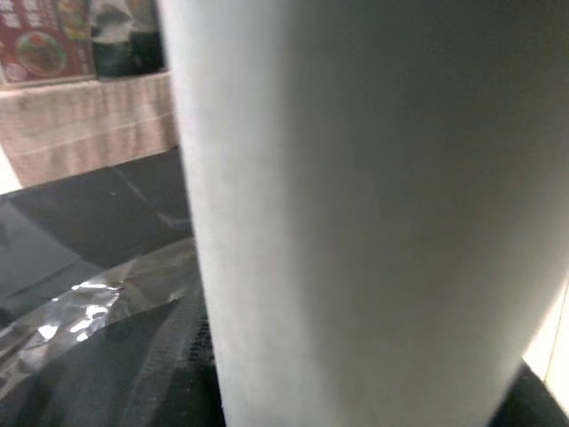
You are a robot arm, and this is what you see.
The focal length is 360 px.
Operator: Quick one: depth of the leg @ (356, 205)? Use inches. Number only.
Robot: 1.9
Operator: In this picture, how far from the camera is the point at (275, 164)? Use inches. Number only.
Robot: 1.9
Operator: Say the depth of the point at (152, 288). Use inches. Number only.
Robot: 11.1
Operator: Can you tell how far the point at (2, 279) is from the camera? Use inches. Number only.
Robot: 11.5
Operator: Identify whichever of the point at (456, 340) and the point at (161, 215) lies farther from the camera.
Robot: point at (161, 215)
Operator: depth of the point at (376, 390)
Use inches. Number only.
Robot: 2.4
